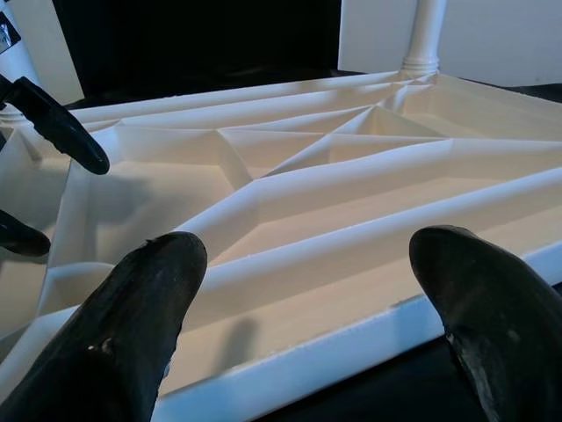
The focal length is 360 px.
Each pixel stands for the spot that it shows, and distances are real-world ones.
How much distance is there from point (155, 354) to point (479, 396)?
2.61 inches

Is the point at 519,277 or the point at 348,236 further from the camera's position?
the point at 348,236

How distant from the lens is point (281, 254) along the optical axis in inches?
6.50

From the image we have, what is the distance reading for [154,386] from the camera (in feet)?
0.23

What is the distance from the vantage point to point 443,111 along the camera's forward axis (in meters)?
0.42

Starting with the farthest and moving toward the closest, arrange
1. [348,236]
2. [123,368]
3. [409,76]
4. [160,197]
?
1. [409,76]
2. [160,197]
3. [348,236]
4. [123,368]

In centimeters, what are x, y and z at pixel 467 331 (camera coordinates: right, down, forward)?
(4.0, 2.6, 7.4)

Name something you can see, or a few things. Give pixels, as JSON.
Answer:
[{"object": "ribbed underside", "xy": [350, 201]}]

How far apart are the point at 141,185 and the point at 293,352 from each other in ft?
0.72

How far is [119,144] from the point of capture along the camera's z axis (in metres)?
0.32

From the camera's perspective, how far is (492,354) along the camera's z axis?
0.219 feet

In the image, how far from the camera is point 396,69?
1.957 ft

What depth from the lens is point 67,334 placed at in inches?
2.36

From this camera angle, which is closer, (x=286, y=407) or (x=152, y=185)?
(x=286, y=407)

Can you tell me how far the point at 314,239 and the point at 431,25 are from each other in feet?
1.43

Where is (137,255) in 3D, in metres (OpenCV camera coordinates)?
(-0.032, 0.011, 0.079)

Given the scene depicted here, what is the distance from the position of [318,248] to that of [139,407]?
4.68 inches

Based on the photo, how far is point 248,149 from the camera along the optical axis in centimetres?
31.1
